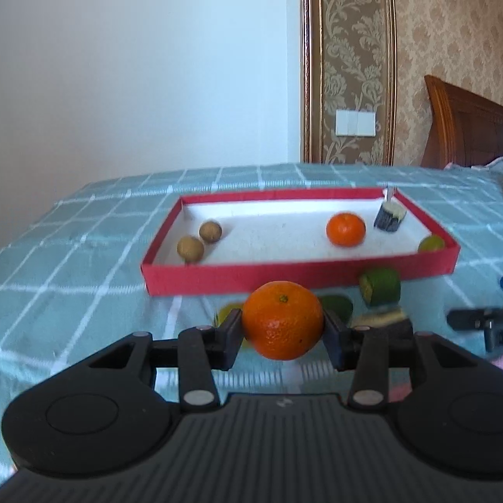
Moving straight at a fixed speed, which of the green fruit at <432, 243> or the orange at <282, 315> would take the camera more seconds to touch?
the green fruit
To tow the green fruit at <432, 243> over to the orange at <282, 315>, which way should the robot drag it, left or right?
left
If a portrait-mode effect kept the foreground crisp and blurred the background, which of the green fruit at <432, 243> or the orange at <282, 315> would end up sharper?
the orange
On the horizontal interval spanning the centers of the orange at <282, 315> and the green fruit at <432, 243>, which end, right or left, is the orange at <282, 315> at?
left
